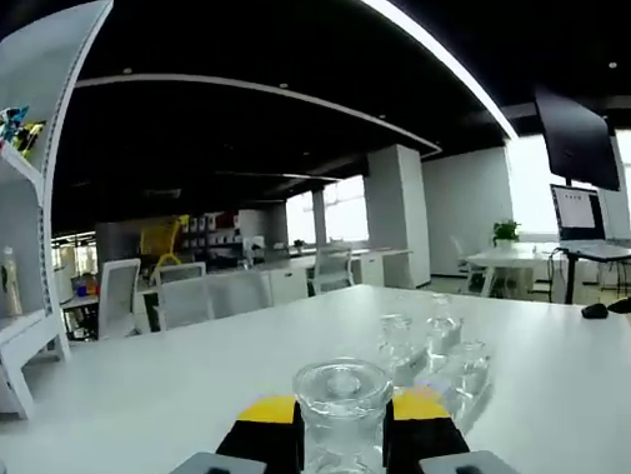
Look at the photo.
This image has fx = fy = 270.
The camera is separated from the spot at pixel (509, 284) by 2.0 m.
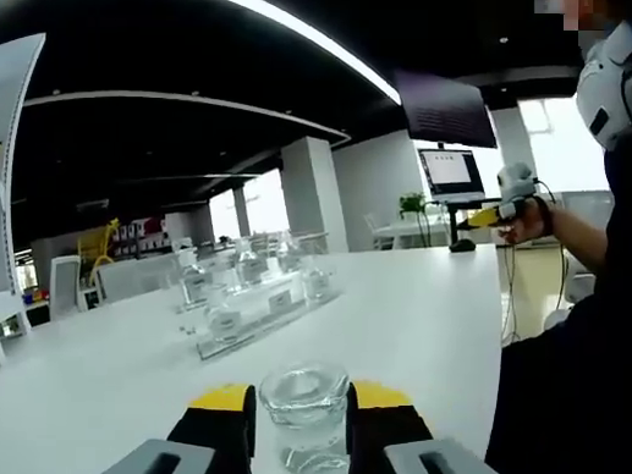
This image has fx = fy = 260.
The camera is separated from the reagent rack at (254, 309) by 0.4 m.
